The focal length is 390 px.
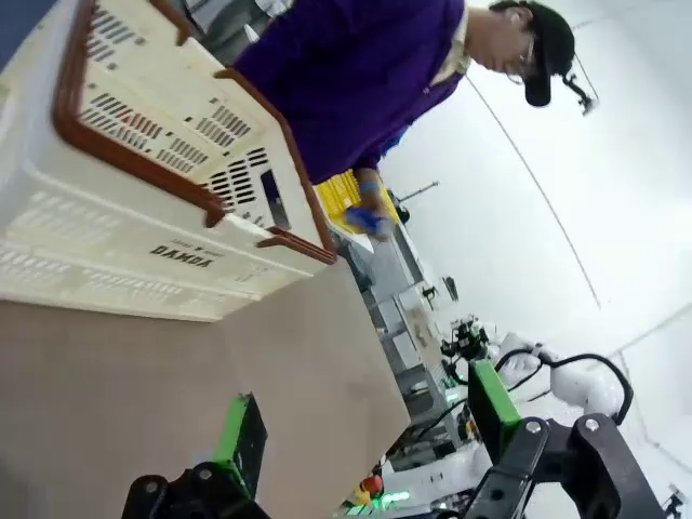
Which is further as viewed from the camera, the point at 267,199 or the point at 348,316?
the point at 348,316

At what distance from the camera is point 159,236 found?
10.70 inches

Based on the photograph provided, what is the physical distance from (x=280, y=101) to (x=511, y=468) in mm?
867

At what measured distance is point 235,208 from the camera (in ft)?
1.832

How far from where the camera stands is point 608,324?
4116 millimetres

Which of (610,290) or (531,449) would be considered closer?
(531,449)

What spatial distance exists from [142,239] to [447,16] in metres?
0.813

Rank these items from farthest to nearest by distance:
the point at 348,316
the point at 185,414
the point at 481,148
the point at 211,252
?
the point at 481,148, the point at 348,316, the point at 185,414, the point at 211,252

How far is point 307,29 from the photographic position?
2.247 ft

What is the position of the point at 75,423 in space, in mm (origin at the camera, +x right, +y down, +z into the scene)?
(-245, 126, 265)

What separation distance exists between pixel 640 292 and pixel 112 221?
5326mm

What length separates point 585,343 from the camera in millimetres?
4209

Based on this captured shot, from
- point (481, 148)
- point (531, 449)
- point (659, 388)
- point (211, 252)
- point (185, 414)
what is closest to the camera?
point (531, 449)

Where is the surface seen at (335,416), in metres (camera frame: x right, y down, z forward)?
(-0.035, 0.272, 0.739)

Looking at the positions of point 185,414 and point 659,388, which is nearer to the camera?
point 185,414

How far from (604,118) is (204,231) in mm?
5863

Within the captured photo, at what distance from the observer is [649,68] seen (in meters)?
3.864

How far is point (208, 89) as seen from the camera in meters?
0.436

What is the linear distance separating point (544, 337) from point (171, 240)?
493.3cm

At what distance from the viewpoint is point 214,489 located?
0.287 ft

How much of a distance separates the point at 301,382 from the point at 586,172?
5.232m

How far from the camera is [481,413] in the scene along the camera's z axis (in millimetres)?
124

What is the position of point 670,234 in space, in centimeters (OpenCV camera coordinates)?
(409.4, -58.5, 383.3)
